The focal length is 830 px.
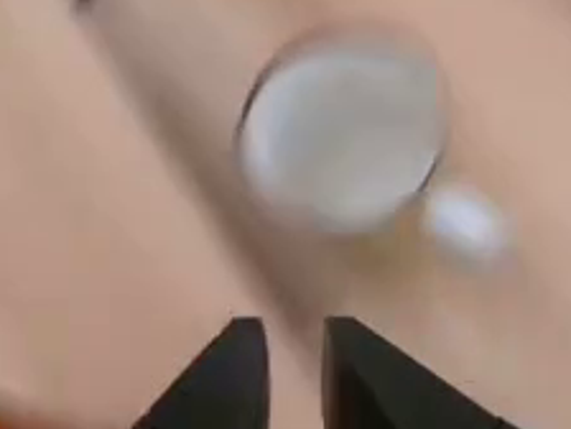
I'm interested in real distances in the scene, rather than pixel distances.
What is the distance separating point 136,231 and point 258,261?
15.1 centimetres

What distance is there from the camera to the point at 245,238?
49.8cm

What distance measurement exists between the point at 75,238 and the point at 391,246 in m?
0.20

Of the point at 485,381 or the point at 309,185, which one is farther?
the point at 485,381

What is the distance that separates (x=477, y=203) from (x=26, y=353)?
26.0 cm

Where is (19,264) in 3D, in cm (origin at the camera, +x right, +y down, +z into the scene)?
(-11.9, 2.2, 36.0)

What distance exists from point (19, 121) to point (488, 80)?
268mm

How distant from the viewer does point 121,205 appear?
356 millimetres

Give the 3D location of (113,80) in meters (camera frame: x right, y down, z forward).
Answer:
(-0.079, -0.061, 0.372)

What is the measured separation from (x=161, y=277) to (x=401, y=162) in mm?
115

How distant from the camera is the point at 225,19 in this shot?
53.7cm

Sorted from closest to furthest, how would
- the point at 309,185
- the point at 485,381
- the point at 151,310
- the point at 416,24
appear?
the point at 151,310, the point at 309,185, the point at 485,381, the point at 416,24

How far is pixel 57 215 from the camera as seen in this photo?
36.1 cm

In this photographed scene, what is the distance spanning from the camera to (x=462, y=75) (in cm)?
49.2

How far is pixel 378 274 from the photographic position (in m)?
0.48

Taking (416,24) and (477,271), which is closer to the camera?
(477,271)

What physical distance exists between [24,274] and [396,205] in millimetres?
166

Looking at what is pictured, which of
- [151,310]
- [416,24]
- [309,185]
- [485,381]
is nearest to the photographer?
[151,310]

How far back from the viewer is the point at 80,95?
374 millimetres

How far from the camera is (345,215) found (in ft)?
1.19

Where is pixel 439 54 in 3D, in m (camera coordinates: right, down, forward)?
(0.091, -0.095, 0.498)

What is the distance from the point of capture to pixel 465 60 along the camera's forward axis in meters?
0.49

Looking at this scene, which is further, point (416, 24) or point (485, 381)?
point (416, 24)
